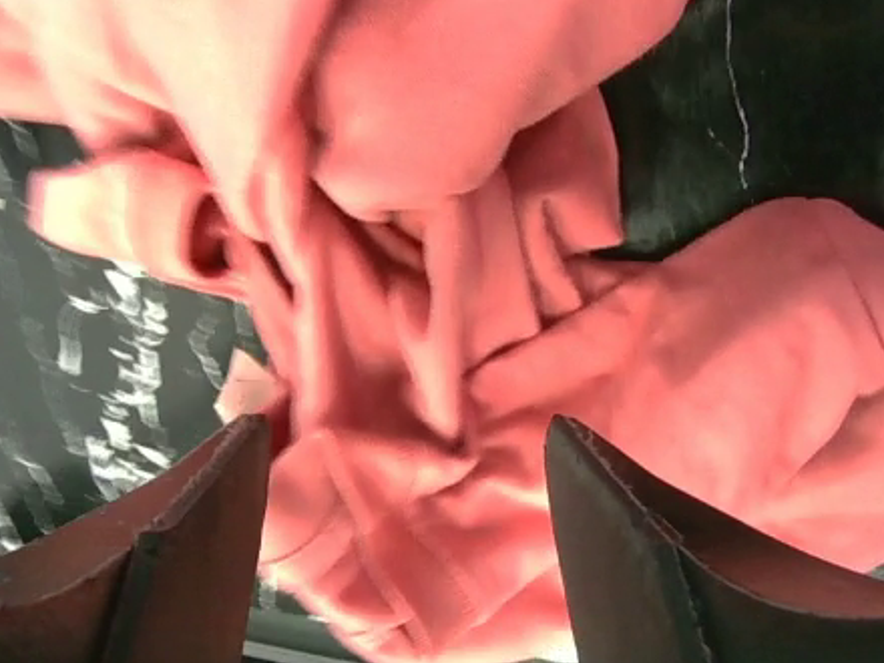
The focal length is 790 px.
- how far do I still have to push forward to be even with the salmon-pink cloth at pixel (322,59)
In m, please.
- 0.065m
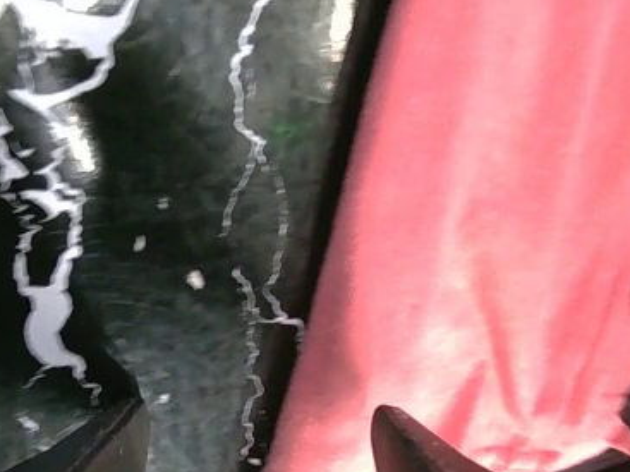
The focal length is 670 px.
- how far do I still have to push forward to be even with the cloth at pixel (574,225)
In m, please.
- 0.054m
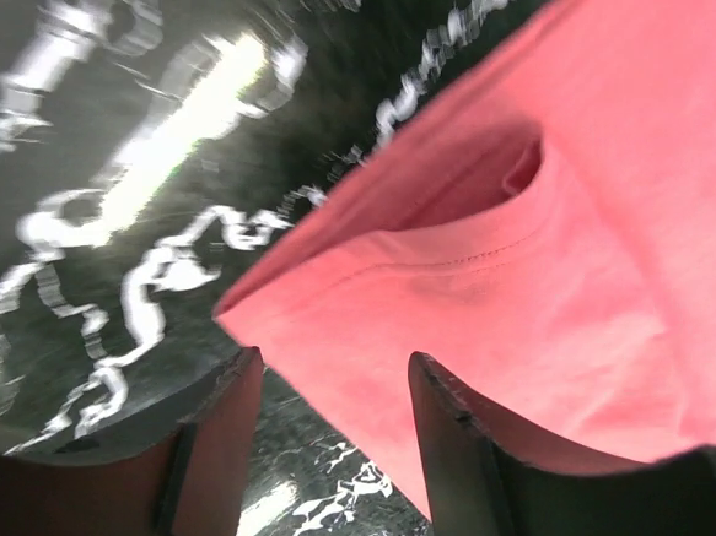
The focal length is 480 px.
- how far do I still have to push forward to be even with the red t-shirt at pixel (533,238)
In m, please.
- 0.052m
